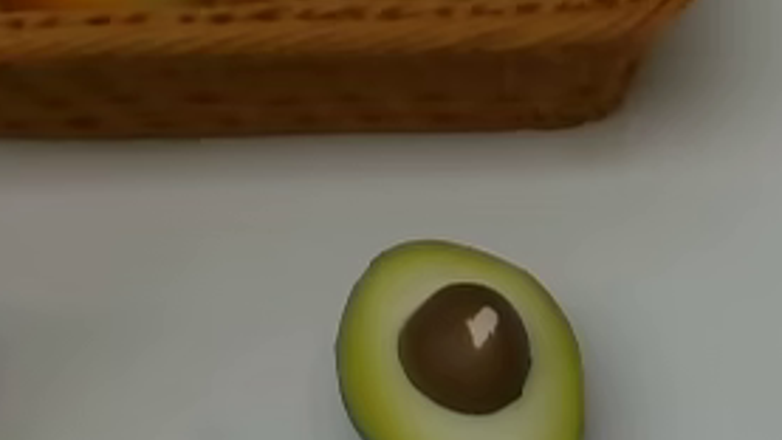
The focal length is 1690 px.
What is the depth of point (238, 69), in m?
0.53
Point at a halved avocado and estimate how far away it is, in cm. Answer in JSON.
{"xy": [464, 379], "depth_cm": 44.0}
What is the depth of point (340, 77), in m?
0.54
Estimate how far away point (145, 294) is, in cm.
52.9
